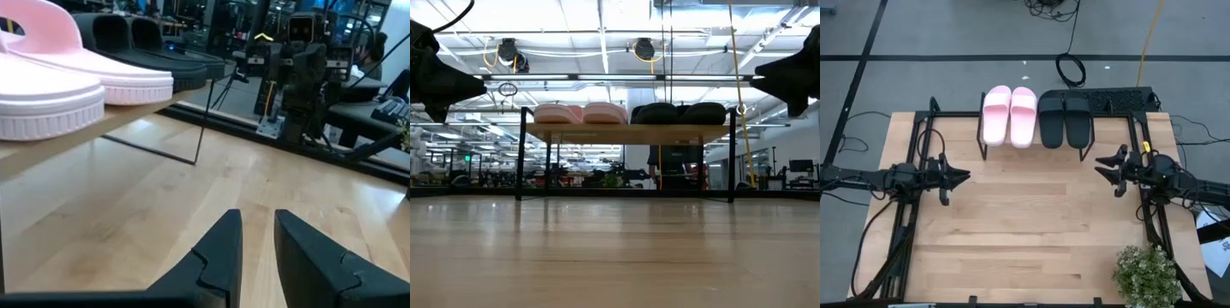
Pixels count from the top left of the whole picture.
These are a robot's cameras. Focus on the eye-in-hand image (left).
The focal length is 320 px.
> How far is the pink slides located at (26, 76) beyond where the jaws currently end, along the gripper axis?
Looking down the gripper's axis, the fingertips are behind the pink slides located at (26, 76) by 10.2 cm.
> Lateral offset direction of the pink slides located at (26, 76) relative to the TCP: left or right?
Relative to the end effector, the pink slides located at (26, 76) falls on the left.
